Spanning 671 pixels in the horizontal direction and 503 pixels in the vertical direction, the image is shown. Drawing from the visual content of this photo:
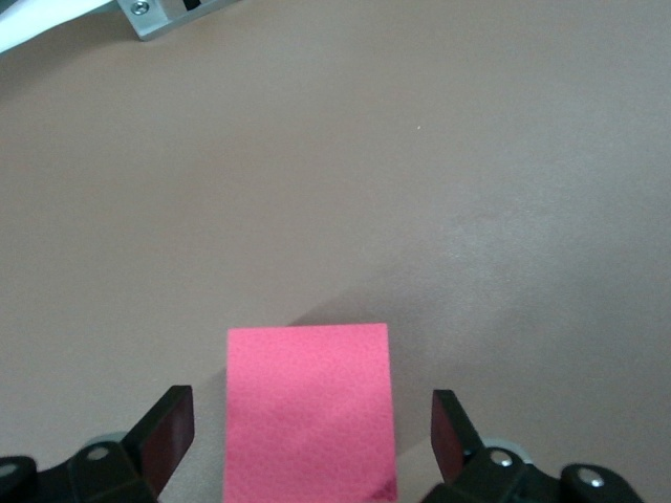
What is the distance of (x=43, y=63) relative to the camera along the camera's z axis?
0.26 m

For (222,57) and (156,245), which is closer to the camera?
(156,245)

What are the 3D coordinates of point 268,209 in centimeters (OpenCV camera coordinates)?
(-3.9, -2.6, 22.7)

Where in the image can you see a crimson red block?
[306, 409]

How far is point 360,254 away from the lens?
0.719 feet

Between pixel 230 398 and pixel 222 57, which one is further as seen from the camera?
pixel 222 57

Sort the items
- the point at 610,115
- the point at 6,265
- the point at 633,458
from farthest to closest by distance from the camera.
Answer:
the point at 610,115
the point at 6,265
the point at 633,458

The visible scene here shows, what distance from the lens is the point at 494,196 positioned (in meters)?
0.23

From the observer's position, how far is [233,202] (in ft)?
0.75

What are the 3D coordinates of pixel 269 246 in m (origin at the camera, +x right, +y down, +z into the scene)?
(-0.037, -0.005, 0.221)

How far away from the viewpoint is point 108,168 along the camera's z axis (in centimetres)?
23.5

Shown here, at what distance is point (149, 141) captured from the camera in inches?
9.44

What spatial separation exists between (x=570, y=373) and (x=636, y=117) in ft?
0.53

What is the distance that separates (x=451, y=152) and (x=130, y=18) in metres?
0.22

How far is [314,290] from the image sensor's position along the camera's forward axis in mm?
214

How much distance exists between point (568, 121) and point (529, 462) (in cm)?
21.0

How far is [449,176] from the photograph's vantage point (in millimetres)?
232

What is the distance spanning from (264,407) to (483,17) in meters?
0.27
